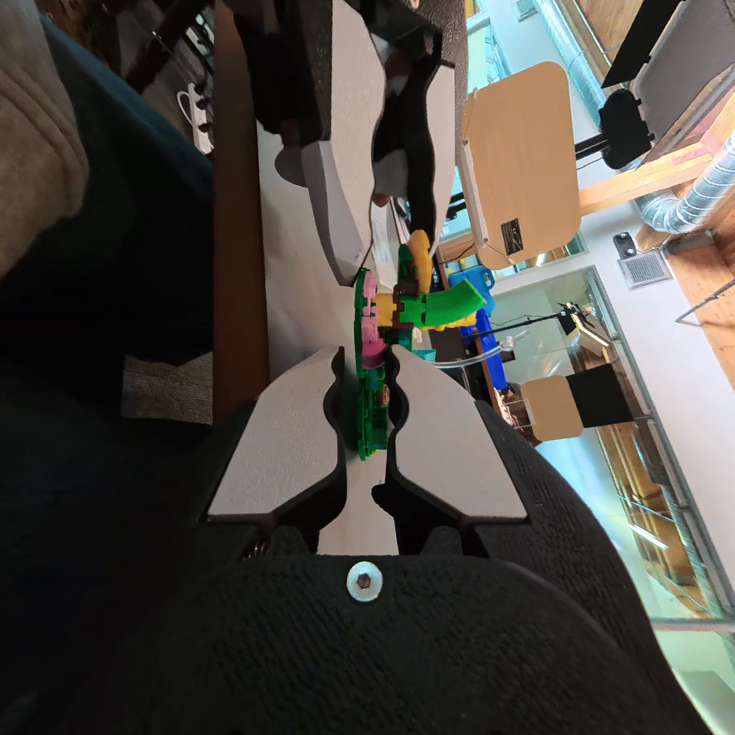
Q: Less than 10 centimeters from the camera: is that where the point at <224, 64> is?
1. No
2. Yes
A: 1. No
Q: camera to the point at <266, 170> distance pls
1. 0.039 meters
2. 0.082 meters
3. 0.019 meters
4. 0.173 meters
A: 4. 0.173 meters
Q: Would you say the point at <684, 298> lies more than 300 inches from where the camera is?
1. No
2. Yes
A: 1. No
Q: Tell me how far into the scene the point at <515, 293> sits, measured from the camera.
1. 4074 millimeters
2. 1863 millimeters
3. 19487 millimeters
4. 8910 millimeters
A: 1. 4074 millimeters
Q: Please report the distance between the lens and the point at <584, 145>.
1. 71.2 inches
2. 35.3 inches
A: 2. 35.3 inches
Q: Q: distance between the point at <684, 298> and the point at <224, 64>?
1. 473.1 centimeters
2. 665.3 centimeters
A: 1. 473.1 centimeters
